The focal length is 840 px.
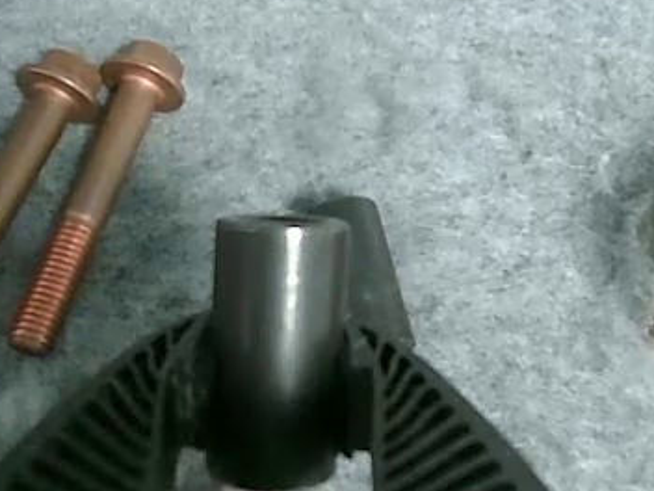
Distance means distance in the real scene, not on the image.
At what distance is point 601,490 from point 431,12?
0.12 meters

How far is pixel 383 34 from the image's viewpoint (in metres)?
0.22

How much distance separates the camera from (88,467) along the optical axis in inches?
3.67

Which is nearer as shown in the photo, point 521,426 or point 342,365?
point 342,365

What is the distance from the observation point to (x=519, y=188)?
20.2 centimetres

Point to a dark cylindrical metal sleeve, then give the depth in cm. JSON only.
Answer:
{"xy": [277, 294], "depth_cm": 11.0}

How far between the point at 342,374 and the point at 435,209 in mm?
86

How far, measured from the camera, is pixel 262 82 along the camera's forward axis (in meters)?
0.20

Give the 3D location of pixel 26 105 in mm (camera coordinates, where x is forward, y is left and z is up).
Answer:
(180, 65, 30)

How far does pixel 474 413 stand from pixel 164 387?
38mm

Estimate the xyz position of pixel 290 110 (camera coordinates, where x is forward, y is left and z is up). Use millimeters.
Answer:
(201, 9, 33)

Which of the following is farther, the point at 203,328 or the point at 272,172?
the point at 272,172

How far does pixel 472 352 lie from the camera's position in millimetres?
183

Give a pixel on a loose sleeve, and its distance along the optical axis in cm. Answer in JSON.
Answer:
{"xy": [378, 274], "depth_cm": 17.3}

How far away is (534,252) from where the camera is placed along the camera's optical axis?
0.20 m

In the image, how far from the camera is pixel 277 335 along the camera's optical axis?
0.11m

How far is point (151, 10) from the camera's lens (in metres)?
0.21

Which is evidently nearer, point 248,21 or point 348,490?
point 348,490

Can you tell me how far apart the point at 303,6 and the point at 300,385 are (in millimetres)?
130

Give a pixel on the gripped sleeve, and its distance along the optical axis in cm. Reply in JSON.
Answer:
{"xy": [277, 350], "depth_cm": 11.1}
